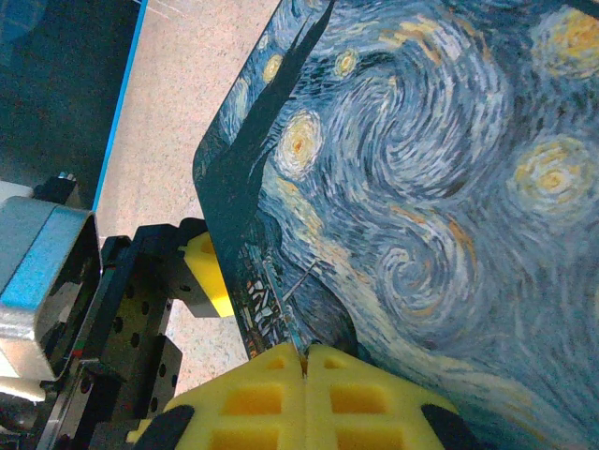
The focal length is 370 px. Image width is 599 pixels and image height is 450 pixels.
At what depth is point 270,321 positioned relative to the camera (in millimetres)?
119

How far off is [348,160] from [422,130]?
2.3 cm

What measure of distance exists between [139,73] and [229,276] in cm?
52.8

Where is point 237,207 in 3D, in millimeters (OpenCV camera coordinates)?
(-25, -8, 143)

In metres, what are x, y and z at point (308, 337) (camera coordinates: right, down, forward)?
(0.002, 0.031, 0.106)

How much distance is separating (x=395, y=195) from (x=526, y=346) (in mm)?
43

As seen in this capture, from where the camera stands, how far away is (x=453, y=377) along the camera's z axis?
76 mm

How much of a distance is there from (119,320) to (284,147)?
0.329 ft

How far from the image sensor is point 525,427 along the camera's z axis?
0.07 metres

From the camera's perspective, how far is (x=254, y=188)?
0.14m

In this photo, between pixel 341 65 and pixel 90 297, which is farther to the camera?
pixel 90 297

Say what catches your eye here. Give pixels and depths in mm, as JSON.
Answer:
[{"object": "key", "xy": [302, 364], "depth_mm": 81}]

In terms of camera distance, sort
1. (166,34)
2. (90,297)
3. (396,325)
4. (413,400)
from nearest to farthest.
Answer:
(413,400) < (396,325) < (90,297) < (166,34)

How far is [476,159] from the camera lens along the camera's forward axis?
0.255 ft

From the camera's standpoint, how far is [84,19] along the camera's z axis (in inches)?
23.73

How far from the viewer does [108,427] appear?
128 mm

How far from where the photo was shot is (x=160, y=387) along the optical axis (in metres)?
0.18

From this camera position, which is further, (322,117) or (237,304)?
(237,304)
